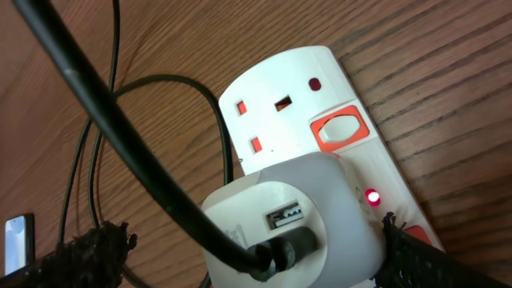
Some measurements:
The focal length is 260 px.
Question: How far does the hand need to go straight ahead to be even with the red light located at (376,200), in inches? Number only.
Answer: 0.5

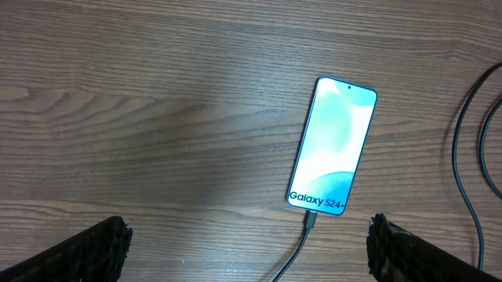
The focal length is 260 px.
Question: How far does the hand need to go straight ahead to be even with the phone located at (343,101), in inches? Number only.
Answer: 8.6

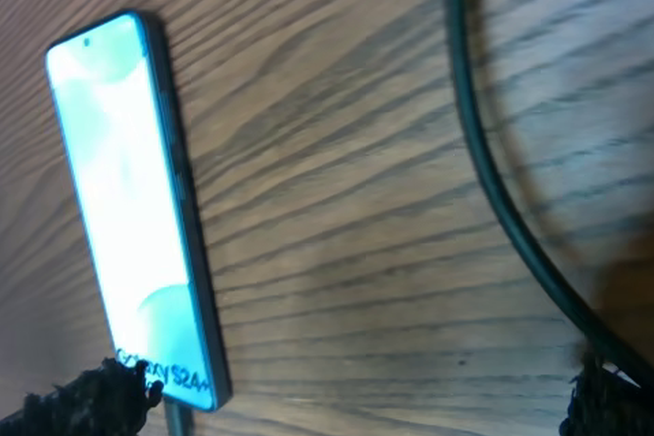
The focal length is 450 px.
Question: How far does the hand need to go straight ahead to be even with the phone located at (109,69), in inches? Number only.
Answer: 4.2

